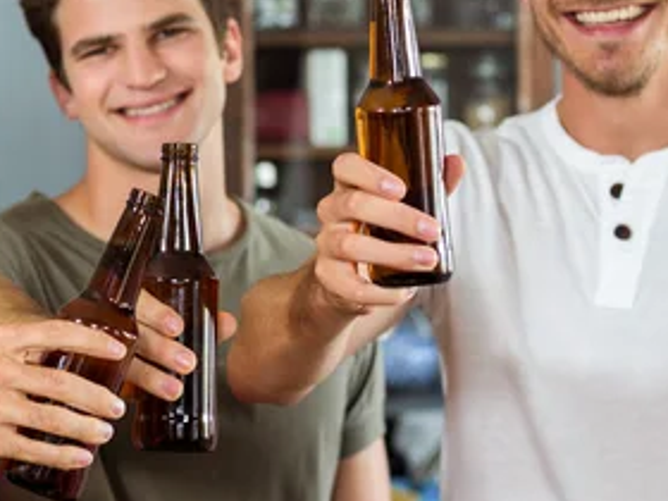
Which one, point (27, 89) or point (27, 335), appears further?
point (27, 89)

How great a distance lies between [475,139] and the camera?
166 centimetres

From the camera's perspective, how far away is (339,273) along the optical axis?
1285 millimetres

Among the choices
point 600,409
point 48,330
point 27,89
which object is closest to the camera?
point 48,330

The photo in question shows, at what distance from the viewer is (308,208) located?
3316 millimetres

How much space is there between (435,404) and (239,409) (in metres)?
1.74

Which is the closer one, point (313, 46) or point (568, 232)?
point (568, 232)

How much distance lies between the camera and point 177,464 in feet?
5.33

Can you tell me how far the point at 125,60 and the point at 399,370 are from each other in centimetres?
178

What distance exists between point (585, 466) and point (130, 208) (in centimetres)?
49

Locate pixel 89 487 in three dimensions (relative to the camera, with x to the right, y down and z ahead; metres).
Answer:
(-0.23, 0.22, 1.59)

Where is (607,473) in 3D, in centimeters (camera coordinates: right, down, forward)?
(24, 20, 151)

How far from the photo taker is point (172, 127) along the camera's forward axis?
5.53ft

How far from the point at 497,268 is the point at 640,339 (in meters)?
0.15

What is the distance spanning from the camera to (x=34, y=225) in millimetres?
1681

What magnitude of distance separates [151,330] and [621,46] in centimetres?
55

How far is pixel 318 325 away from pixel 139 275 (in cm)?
18

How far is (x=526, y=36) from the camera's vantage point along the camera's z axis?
336 centimetres

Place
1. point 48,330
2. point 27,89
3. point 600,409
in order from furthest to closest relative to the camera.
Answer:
point 27,89 → point 600,409 → point 48,330

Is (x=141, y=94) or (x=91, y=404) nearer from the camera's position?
(x=91, y=404)

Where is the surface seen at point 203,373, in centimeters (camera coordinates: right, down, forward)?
(-11, 10, 138)

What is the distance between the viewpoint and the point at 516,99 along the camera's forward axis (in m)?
3.36

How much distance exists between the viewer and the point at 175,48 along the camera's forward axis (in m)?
1.70
